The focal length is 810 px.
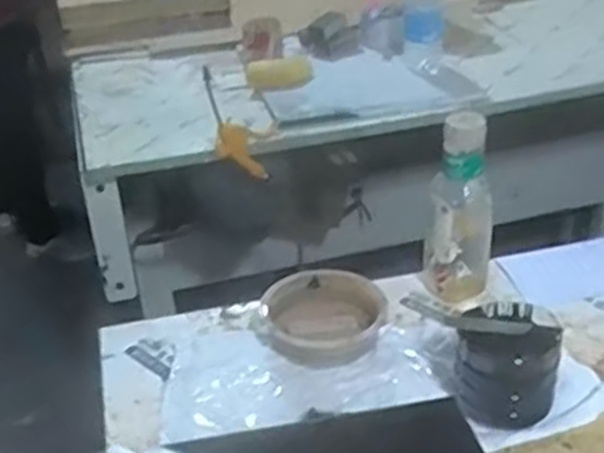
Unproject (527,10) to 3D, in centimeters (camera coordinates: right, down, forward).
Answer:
(46.7, -44.8, 170.6)

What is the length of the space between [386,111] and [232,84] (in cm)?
31.4

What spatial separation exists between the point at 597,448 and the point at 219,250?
1.102 meters

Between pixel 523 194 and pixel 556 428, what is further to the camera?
pixel 523 194

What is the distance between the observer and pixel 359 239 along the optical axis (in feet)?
6.157

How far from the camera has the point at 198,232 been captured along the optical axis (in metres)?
1.654

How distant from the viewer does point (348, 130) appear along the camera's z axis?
1271 mm

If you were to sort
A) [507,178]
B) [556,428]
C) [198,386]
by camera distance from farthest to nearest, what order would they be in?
1. [507,178]
2. [198,386]
3. [556,428]

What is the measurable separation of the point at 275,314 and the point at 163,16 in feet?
3.136

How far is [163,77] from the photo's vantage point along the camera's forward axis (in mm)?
1479

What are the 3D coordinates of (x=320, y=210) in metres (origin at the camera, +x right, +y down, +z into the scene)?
(0.038, -0.032, 1.716)

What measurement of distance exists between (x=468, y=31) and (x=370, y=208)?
1.574 feet

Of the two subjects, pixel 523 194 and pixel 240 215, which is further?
pixel 523 194

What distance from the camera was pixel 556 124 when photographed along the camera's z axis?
1896mm

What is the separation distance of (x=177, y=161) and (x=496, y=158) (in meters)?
0.920

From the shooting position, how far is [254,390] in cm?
78.6

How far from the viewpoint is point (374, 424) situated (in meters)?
0.494

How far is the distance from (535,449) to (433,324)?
0.193 m

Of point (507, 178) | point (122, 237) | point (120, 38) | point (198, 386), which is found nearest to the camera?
point (198, 386)

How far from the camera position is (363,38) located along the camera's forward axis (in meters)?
1.552

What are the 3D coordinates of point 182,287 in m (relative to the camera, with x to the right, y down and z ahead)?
(-0.262, 0.135, 1.774)

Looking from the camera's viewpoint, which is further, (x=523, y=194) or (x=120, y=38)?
(x=523, y=194)

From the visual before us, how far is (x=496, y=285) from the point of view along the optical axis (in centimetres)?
93.3
